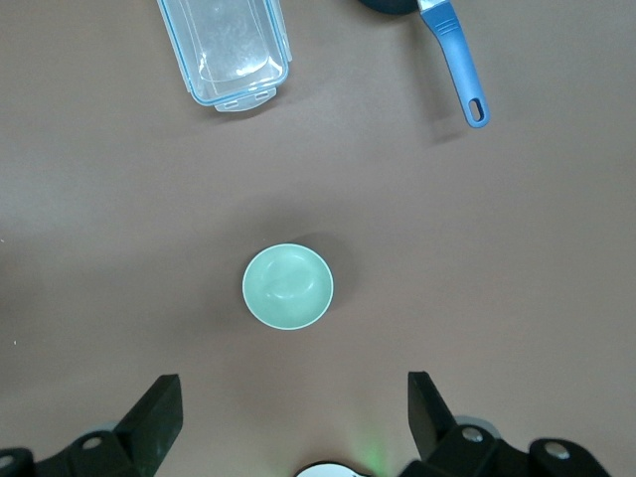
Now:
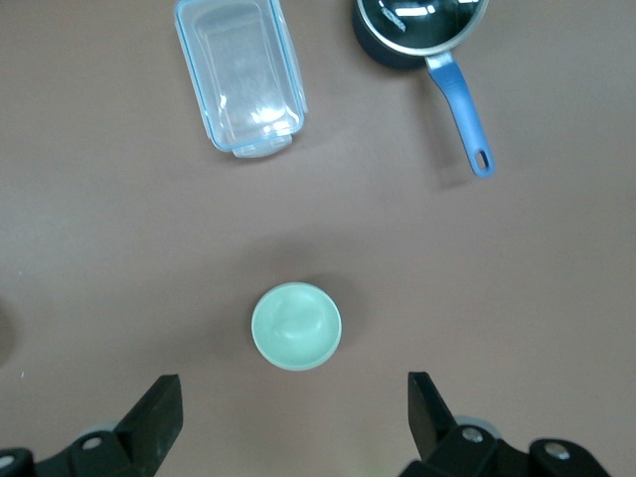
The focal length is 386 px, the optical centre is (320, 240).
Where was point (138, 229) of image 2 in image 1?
[121, 192]
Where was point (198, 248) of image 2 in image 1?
[184, 211]
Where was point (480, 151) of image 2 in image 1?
[475, 100]
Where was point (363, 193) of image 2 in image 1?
[353, 148]
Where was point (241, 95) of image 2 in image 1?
[221, 44]
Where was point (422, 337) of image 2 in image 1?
[416, 295]
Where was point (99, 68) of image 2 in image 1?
[65, 16]
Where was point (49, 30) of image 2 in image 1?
out of view
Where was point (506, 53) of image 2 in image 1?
out of view
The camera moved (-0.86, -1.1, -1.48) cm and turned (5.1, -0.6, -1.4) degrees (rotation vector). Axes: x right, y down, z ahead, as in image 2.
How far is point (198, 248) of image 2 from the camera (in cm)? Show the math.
Same point in image 1: (184, 211)
Lens distortion: small
Corrected for the turn = (184, 211) rotated by (-5.1, 0.6, 1.4) degrees = (189, 242)
Disparity in x = 189 - 198 = -9 px, too small to triangulate
Depth by eye: about 60.5 cm
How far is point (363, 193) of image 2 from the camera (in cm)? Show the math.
Same point in image 1: (353, 148)
Lens distortion: small
Corrected for the turn = (353, 148) rotated by (-5.1, 0.6, 1.4) degrees = (358, 184)
Disparity in y = 184 - 193 = -9 px, too small to triangulate
Depth by eye: about 60.0 cm
